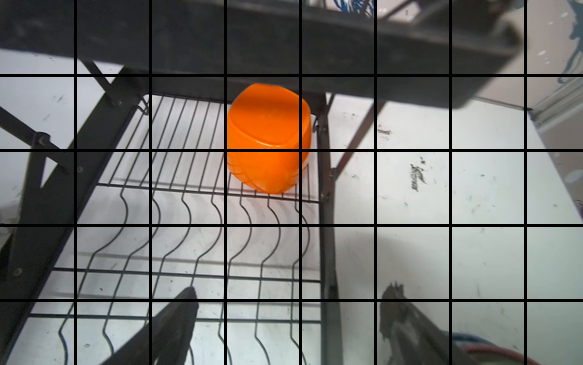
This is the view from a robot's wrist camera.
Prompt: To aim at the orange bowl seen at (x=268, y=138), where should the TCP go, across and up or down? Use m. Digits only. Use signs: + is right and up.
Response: -0.020, 0.027

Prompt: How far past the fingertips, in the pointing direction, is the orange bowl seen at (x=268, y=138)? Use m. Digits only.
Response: 0.145

